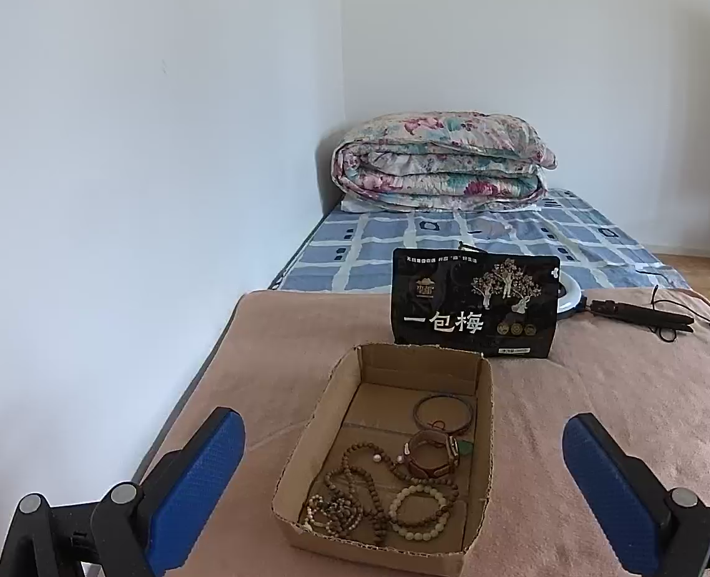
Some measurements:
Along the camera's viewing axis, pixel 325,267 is 35 in out.
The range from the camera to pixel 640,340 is 20 in.
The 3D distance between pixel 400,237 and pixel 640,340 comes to 26 in.
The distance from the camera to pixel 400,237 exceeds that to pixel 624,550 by 39 in.
